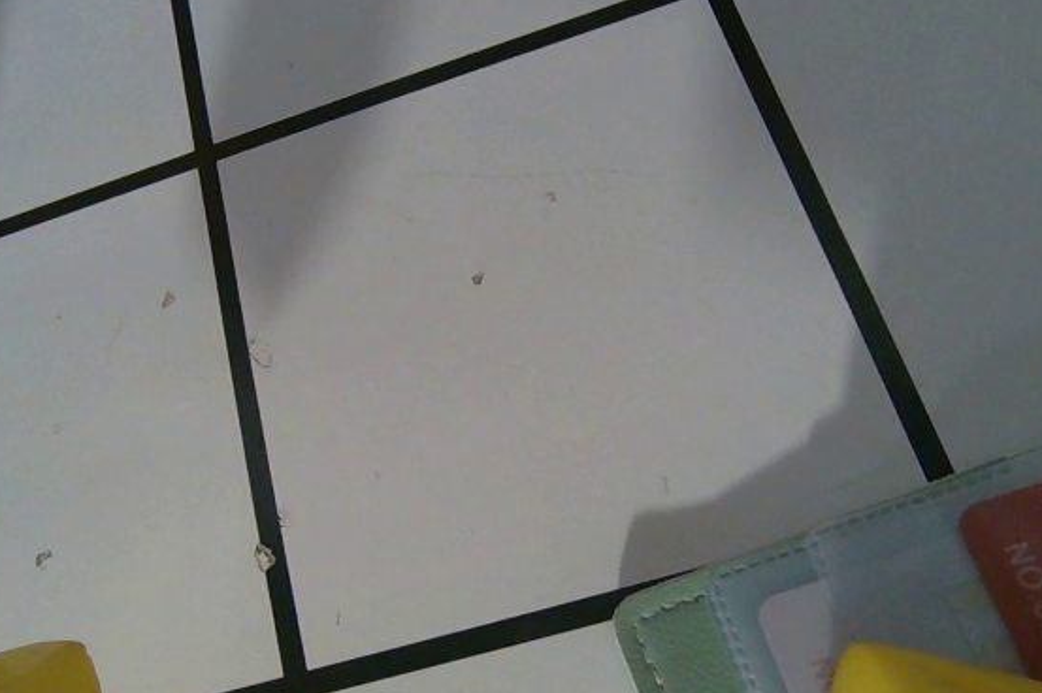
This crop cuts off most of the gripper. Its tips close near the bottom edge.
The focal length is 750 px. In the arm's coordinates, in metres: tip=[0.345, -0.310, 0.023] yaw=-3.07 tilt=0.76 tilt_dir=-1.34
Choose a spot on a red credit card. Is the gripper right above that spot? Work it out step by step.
Red credit card: pixel (1010, 530)
Spot straight below the gripper: (480, 674)
Error right in the image ≈ 0.070 m
Error up in the image ≈ 0.018 m
Image right, in the arm's axes = (cos(yaw), sin(yaw)) = (cos(-3.07), sin(-3.07)) = (-0.997, -0.072)
Image up, in the arm's axes = (-sin(yaw), cos(yaw)) = (0.072, -0.997)
Move = error right × image right + error up × image up = 0.070 × (-0.997, -0.072) + 0.018 × (0.072, -0.997) = (-0.068, -0.023) m
Target = tip + move = (0.345, -0.310) + (-0.068, -0.023) = (0.277, -0.333) m
Length of the move = √((-0.068)² + (-0.023)²) = 0.072 m
Lined up (within 0.02 m)? 0.072 ≥ 0.02, so no
